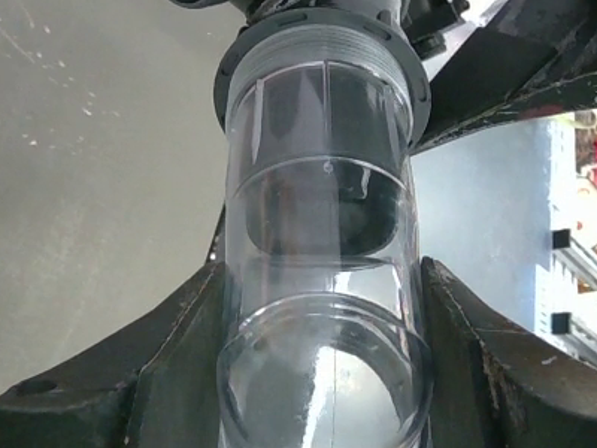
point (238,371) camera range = 12 centimetres
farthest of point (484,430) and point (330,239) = point (330,239)
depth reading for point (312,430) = 11 centimetres
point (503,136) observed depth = 77 centimetres
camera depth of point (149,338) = 10 centimetres
